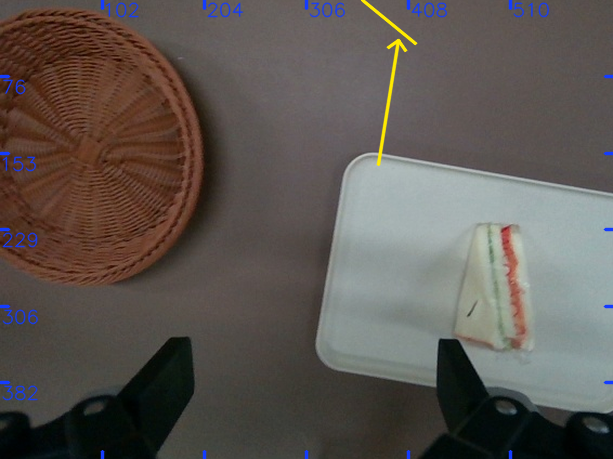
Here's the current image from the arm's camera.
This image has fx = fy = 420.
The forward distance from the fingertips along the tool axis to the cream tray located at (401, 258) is 33.1 cm.
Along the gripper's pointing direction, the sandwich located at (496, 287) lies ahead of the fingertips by 26.8 cm.
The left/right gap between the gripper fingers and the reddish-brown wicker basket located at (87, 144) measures 28.9 cm to the left.
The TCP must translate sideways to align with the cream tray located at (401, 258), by 7.6 cm to the right.
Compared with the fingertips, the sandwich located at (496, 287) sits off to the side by 16.8 cm to the right.
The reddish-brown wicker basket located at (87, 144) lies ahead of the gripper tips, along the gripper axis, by 33.7 cm.
